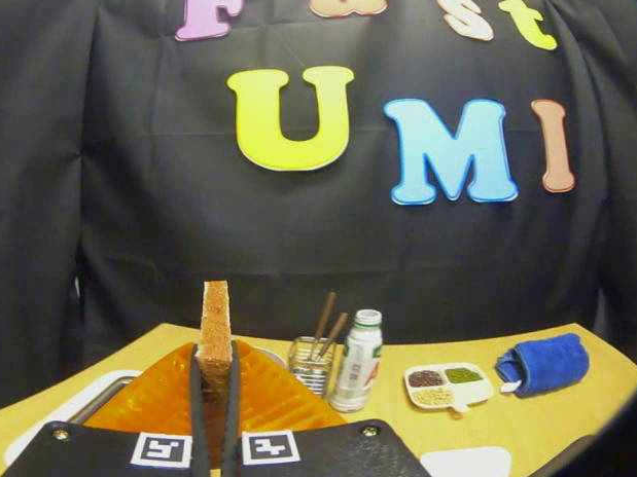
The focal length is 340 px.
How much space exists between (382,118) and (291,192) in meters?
0.325

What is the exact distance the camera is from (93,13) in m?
0.697

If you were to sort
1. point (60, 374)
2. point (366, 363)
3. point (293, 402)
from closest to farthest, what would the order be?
point (293, 402)
point (366, 363)
point (60, 374)

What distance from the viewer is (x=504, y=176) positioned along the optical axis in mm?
815

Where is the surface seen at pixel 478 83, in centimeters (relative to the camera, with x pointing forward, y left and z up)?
(79.6, -49.8, 47.0)

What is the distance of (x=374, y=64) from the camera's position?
804mm

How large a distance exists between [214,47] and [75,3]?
537 mm

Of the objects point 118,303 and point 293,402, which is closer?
point 293,402

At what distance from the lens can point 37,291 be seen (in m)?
0.682

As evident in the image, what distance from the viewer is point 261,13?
80.2 centimetres

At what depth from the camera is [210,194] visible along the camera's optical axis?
0.819 meters

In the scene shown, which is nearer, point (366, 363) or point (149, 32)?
point (366, 363)

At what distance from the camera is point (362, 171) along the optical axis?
0.822 meters

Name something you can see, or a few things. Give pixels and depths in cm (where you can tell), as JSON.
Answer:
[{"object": "wooden table", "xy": [547, 424]}, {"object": "small bottle", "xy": [358, 362], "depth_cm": 48.1}, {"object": "rolled blue towel", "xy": [543, 365]}]

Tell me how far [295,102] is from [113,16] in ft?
2.542

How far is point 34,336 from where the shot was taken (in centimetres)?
66.5

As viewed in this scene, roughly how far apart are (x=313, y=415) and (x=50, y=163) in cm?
98.4

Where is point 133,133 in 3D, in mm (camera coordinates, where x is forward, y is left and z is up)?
(805, 511, 345)
